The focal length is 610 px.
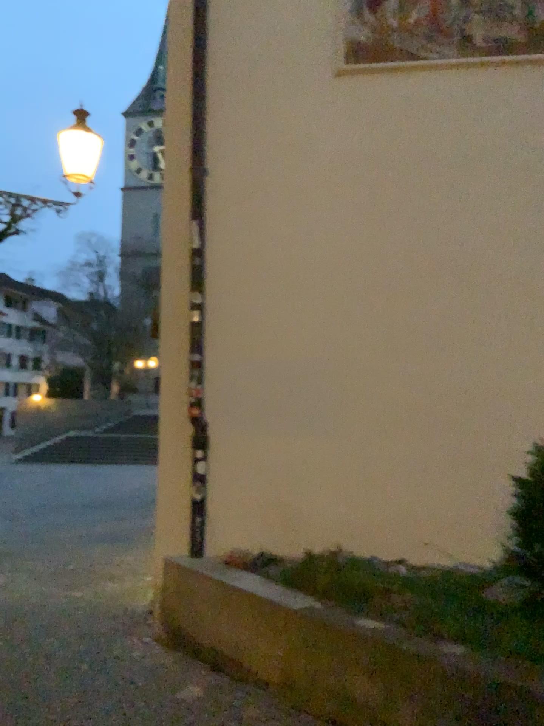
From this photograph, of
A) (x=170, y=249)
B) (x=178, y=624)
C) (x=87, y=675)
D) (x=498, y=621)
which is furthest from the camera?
(x=170, y=249)

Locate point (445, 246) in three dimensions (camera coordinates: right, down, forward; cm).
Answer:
(127, -79, 443)

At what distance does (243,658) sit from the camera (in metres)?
3.70

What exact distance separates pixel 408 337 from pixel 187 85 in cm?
251

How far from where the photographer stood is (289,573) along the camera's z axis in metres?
3.88

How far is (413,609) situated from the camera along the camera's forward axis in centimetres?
312

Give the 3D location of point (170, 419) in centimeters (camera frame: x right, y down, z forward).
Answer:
(-73, 47, 440)

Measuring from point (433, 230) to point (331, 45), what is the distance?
5.35 ft

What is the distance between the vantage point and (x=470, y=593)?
319 centimetres

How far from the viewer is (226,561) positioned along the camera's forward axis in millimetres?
4383

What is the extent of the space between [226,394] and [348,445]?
98 cm

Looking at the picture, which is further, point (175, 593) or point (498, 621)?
point (175, 593)

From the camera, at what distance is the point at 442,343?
439 cm

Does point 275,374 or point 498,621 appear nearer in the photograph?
point 498,621

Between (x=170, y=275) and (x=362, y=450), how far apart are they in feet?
6.36

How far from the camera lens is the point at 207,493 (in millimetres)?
4496

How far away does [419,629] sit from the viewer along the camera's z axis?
115 inches

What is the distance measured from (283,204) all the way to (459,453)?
2246mm

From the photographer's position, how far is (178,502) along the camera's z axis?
448 centimetres

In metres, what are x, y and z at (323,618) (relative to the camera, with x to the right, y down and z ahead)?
(0.27, 1.39, 3.20)

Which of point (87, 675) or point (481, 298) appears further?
point (481, 298)

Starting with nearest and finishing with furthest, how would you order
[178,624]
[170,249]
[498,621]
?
[498,621] → [178,624] → [170,249]

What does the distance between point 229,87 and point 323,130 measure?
0.81 metres
